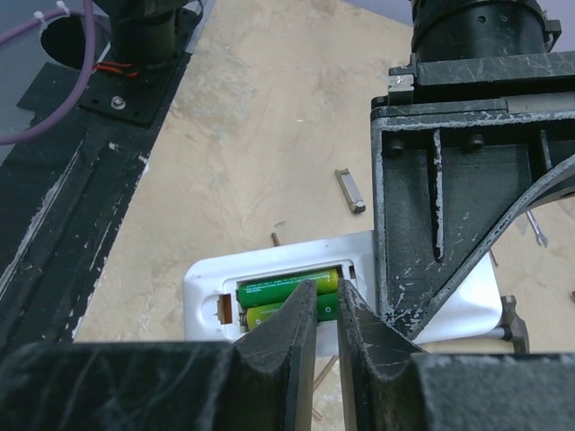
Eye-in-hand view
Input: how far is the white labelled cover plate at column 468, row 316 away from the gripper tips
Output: It's 55 mm.
